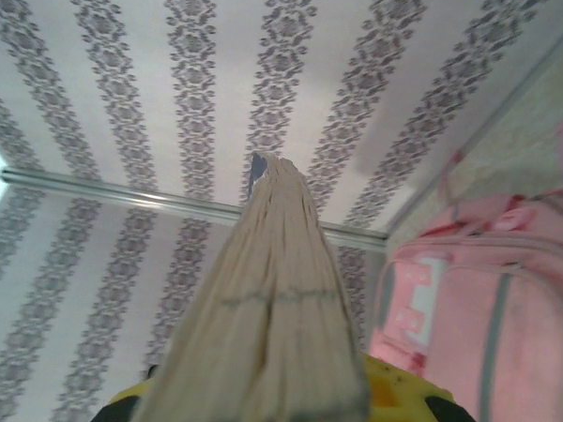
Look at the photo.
Work out how far pixel x=26, y=371 is from pixel x=16, y=378. Report lengths in centimeters. No need to be exact.
Answer: 2cm.
Pixel x=516, y=322 is how far from the camera, in centimeters? No need to be exact.
Answer: 30cm.
Please compare pixel x=370, y=198 and pixel x=425, y=360 and say which is nearer to the camera.
Answer: Pixel x=425, y=360.
What's the distance to pixel x=26, y=371 from the camera position, in centimeters? No need to be exact.
Answer: 71cm.
Camera distance of pixel x=489, y=202, in centimeters? No need to be exact.
Answer: 44cm.
